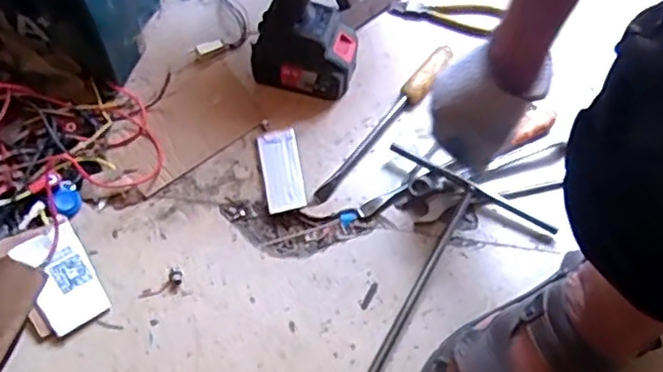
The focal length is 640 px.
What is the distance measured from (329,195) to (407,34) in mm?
258

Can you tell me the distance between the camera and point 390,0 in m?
0.825

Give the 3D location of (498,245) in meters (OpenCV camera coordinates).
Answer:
(0.176, 0.062, 0.658)

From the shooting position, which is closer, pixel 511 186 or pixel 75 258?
pixel 75 258

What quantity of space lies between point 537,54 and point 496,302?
24.9 centimetres

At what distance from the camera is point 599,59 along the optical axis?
78.3 cm

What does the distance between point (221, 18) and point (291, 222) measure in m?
0.310

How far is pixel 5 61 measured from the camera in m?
0.706

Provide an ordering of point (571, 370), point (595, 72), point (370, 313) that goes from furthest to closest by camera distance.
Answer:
point (595, 72)
point (370, 313)
point (571, 370)

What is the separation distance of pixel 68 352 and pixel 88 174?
0.180 metres

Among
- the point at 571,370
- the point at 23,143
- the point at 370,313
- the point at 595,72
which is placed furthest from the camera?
the point at 595,72

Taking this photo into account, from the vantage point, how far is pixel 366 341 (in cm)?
61.0

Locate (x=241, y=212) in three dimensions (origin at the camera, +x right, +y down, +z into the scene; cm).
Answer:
(-9.2, 2.7, 67.6)

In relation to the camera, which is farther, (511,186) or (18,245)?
(511,186)

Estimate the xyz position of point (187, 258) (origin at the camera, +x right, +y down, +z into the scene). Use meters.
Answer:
(-0.141, 0.071, 0.646)

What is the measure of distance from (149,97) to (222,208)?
16.8 cm

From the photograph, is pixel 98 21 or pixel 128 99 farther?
pixel 128 99

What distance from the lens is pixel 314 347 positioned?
0.609 meters

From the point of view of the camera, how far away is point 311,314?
0.624 meters

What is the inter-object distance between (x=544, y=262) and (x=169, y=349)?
1.237 feet

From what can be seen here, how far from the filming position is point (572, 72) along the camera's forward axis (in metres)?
0.784

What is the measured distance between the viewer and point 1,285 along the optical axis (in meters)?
0.313

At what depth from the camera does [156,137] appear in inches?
28.05
